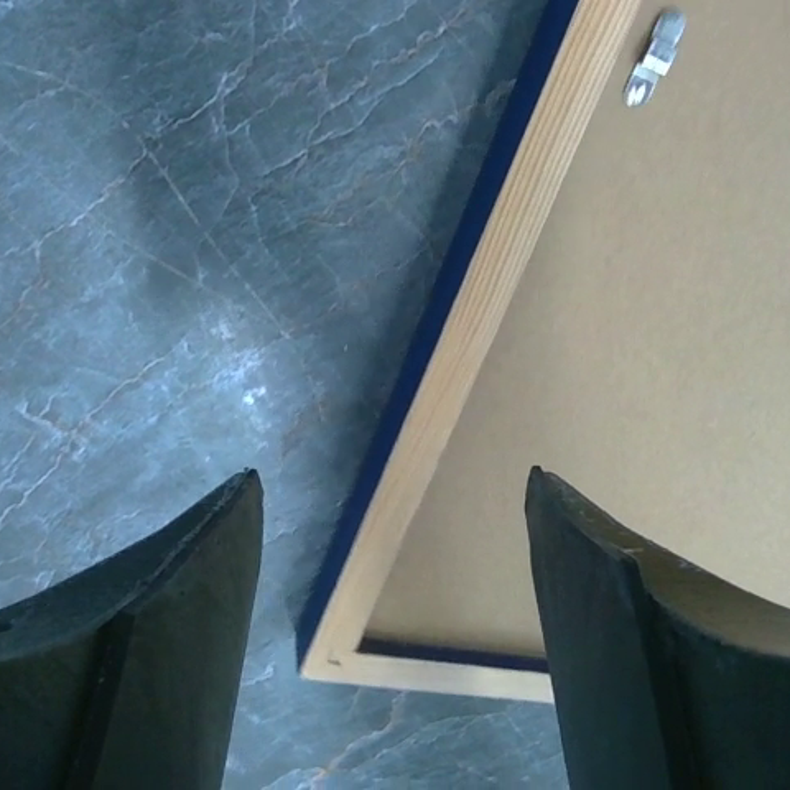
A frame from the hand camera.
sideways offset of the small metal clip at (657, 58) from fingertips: 0.07 meters to the right
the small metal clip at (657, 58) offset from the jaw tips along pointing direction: 0.10 meters
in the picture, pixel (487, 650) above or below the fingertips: below
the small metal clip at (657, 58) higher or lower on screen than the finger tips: higher
